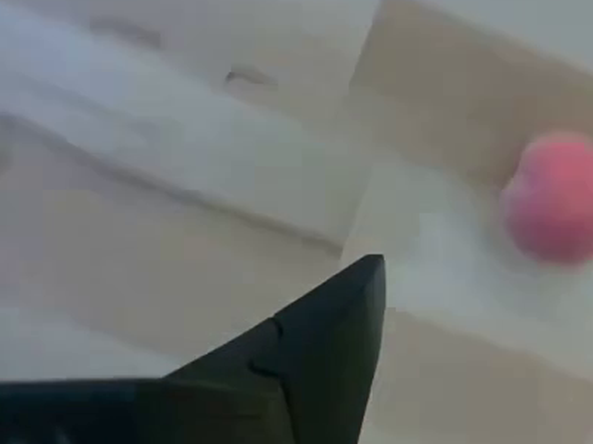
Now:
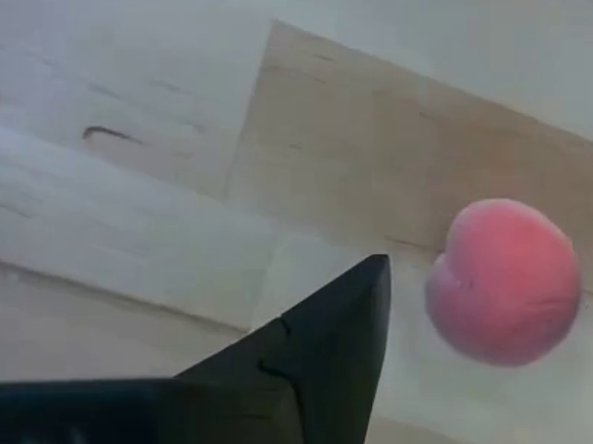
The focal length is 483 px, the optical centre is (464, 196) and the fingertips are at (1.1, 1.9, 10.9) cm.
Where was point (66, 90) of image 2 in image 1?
[211, 41]
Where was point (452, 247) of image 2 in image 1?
[522, 172]
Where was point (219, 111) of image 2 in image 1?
[335, 60]
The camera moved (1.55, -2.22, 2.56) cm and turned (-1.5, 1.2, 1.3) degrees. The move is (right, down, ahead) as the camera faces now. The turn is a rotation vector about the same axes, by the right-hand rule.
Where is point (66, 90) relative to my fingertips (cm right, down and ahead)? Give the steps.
In image 1: (211, 41)
Lens distortion: small
Corrected for the turn = (211, 41) rotated by (1.5, -1.2, -1.3) degrees = (192, 31)
Parallax in x = 192 - 66 = 126 px
Pixels from centre = 192 - 464 = -272 px
Depth = (focal length × move right - pixels from centre × move ahead) / parallax = (483 × 1.55 - (-272) × 2.56) / 126 = (748.65 - (-696.32)) / 126 = 1444.97 / 126 = 11.5 cm
Right of the camera = (x - centre x) × depth / focal length = (66 - 464) × 11.5 / 483 = -9.5 cm
Down from the camera = (y - centre y) × depth / focal length = (90 - 196) × 11.5 / 483 = -2.5 cm
From the fingertips = (right, down, depth) - fingertips = (-9.5, -2.5, 11.5) - (1.1, 1.9, 10.9) = (-10.6, -4.4, 0.6) cm
Between the fingers? no
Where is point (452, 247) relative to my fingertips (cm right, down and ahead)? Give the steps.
In image 1: (522, 172)
Lens distortion: small
Corrected for the turn = (522, 172) rotated by (1.5, -1.2, -1.3) degrees = (511, 158)
Parallax in y = 158 - 247 = -89 px
Pixels from centre = 158 - 196 = -38 px
Depth = (focal length × move down - pixels from centre × move ahead) / parallax = (483 × (-2.22) - (-38) × 2.56) / (-89) = (-1072.26 - (-97.28)) / (-89) = -974.98 / (-89) = 11.0 cm
Right of the camera = (x - centre x) × depth / focal length = (452 - 464) × 11.0 / 483 = -0.3 cm
Down from the camera = (y - centre y) × depth / focal length = (247 - 196) × 11.0 / 483 = 1.2 cm
From the fingertips = (right, down, depth) - fingertips = (-0.3, 1.2, 11.0) - (1.1, 1.9, 10.9) = (-1.4, -0.7, 0.1) cm
Between the fingers? yes
